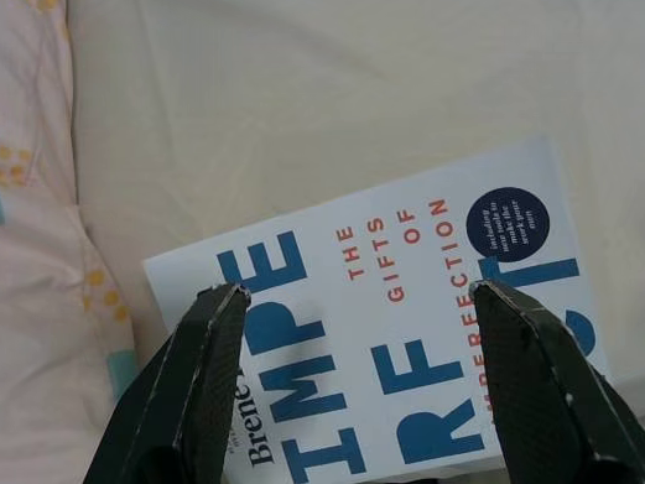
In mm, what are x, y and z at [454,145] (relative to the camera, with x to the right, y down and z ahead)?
(78, -57, 296)

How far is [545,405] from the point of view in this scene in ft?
0.251

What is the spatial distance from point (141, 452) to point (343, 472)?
0.215 metres

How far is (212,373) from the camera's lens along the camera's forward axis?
84mm

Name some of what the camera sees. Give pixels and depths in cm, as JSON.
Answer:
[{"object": "white book", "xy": [395, 321], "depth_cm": 24.8}]

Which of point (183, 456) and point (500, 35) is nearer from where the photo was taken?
point (183, 456)

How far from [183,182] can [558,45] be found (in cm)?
24.9

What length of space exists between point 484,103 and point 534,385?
0.251m

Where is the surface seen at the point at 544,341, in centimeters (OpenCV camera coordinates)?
(3.6, 1.6, 8.1)

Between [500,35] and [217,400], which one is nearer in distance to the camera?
[217,400]

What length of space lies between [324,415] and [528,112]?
0.206 m

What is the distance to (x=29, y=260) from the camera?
0.876ft

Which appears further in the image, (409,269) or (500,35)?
(500,35)

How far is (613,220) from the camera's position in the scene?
0.267m

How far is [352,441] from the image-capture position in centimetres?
25.6

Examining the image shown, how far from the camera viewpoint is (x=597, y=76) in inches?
11.42

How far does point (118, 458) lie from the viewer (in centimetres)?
6.5

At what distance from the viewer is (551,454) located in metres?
0.074
